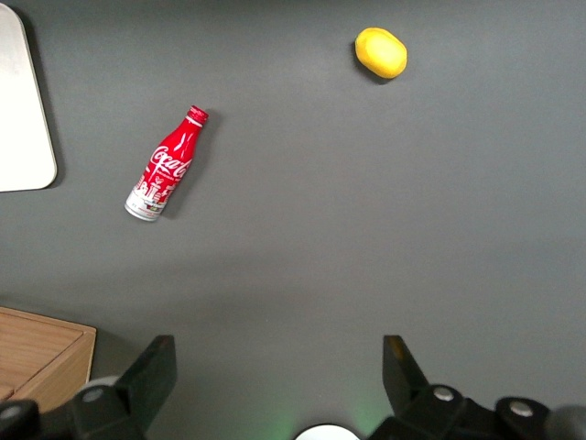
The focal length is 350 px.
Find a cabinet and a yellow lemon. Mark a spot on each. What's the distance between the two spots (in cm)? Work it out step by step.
Cabinet: pixel (37, 353), depth ≈ 53.2 cm
Yellow lemon: pixel (380, 52), depth ≈ 49.4 cm
Gap in the image plane ≈ 67.5 cm
Depth gap = 53.2 - 49.4 = 3.8 cm
Straight-line distance = √(gap in the image plane² + depth gap²) = √(67.5² + 3.8²) = 67.6 cm
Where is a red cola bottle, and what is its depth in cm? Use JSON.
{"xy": [168, 165], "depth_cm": 52.7}
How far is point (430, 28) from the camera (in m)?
0.526
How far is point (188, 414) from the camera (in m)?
0.668
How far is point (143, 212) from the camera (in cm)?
54.1
